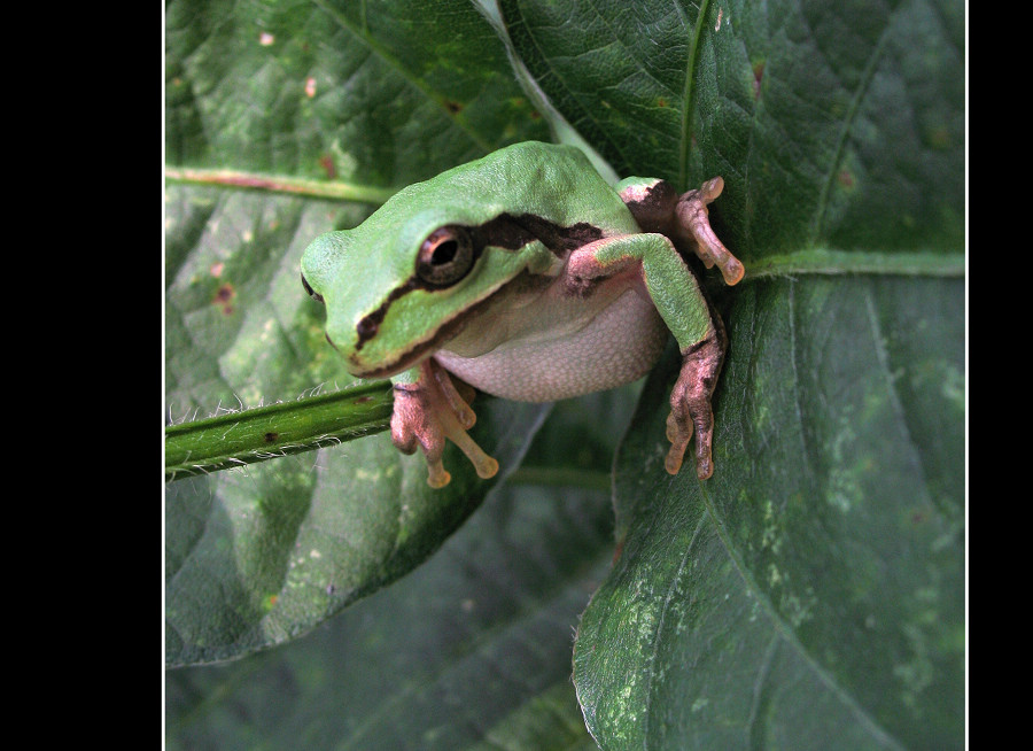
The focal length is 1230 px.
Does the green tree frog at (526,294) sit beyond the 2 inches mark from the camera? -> Yes.
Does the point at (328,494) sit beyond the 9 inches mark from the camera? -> No.
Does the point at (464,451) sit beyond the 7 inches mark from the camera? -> No.
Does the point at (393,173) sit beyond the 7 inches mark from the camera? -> No.
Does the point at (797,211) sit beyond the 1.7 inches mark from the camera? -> Yes.
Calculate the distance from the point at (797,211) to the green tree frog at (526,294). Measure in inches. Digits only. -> 0.8
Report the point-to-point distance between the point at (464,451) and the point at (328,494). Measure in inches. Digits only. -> 0.5
